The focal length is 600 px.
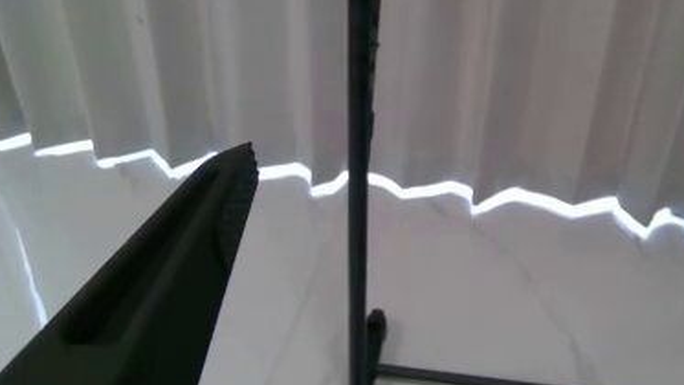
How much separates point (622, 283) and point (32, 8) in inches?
58.42

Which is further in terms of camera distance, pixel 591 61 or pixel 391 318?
pixel 591 61

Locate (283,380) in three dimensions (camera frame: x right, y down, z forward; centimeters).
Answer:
(-9.1, 30.9, 101.3)

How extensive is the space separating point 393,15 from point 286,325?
73.2 cm

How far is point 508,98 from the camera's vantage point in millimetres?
1405

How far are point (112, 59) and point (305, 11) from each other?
19.97 inches

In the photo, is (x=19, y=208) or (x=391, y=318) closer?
(x=391, y=318)

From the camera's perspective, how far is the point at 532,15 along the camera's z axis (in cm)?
128.8

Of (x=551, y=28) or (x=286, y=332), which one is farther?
(x=551, y=28)

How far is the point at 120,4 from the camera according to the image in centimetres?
148.0

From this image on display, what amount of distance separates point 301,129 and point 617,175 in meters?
0.82

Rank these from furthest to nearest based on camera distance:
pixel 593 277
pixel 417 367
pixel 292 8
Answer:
pixel 292 8, pixel 593 277, pixel 417 367

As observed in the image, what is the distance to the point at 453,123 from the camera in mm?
1482

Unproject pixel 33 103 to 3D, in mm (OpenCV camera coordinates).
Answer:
(-763, -227, 1629)

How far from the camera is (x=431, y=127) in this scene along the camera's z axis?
1.50 m

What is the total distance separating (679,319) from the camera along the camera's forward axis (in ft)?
3.63

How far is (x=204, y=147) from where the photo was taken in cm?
163.6

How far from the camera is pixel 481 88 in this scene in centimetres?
138.4

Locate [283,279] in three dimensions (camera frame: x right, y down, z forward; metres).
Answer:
(-0.110, 0.173, 1.227)

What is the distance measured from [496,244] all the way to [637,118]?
1.528 ft

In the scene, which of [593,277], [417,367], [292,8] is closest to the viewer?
[417,367]

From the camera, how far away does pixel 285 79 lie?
1521mm

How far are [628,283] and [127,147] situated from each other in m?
1.29
